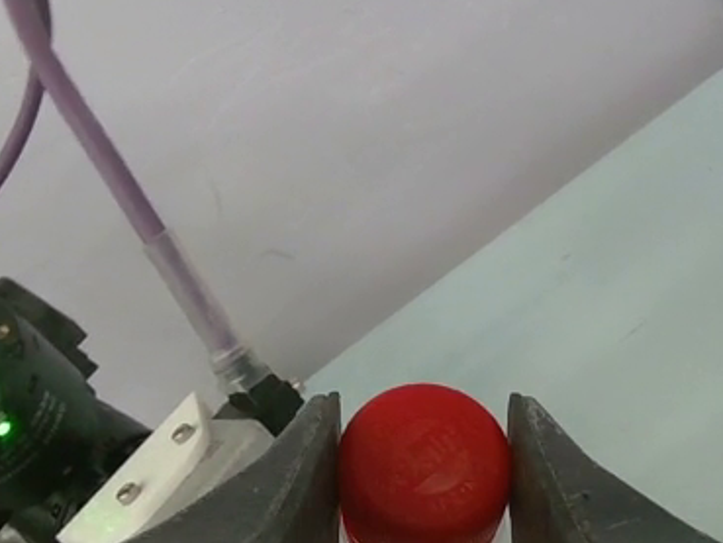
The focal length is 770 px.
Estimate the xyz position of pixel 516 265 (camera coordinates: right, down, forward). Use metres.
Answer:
(0.167, -0.006, 0.814)

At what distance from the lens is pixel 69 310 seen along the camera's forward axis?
0.828 meters

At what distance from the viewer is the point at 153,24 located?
73.2 centimetres

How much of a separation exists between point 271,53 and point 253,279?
243 mm

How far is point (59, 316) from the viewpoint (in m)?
0.350

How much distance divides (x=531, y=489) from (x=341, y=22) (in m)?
0.725

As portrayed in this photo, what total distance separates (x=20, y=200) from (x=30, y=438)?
588 mm

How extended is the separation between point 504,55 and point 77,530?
2.428 feet

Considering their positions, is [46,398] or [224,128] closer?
[46,398]

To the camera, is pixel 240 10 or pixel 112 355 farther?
pixel 112 355

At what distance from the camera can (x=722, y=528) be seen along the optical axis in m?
0.486

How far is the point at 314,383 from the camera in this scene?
0.865 metres

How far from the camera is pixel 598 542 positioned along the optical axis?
0.075 m

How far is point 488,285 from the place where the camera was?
817 mm

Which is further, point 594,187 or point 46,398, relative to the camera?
point 594,187

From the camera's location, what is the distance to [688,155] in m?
0.782

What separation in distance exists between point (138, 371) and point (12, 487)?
65.4cm

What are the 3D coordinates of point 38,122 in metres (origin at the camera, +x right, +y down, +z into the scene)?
(-0.295, -0.135, 0.742)

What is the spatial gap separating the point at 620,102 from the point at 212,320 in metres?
0.795

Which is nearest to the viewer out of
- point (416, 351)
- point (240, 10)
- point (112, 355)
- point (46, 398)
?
point (46, 398)

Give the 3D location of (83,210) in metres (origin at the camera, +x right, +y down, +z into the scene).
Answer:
(-0.272, -0.058, 0.787)

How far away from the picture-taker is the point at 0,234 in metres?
0.775

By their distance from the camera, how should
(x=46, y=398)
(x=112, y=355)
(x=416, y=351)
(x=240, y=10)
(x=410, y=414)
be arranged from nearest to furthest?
(x=410, y=414) → (x=46, y=398) → (x=240, y=10) → (x=416, y=351) → (x=112, y=355)
